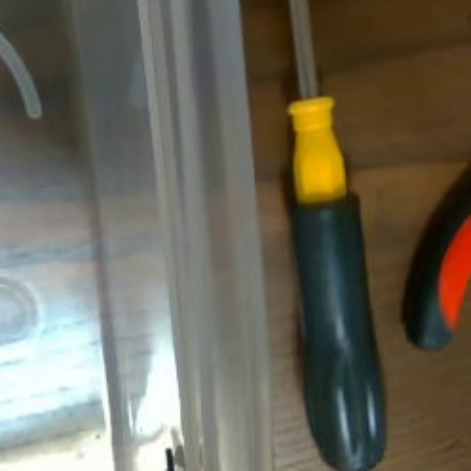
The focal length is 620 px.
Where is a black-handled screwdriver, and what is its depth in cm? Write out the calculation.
Position in the image: (344, 380)
Opposite edges: (293, 228), (359, 221)
Size in the image = √((359 - 293)² + (228 - 221)²) = 66 px
Physical size ≈ 1.6 cm
Depth = focal length · physical size / size in the image = 620 · 1.6 / 66 = 15.0 cm
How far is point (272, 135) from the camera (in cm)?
15.3
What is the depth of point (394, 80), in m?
0.155
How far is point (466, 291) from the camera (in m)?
0.178
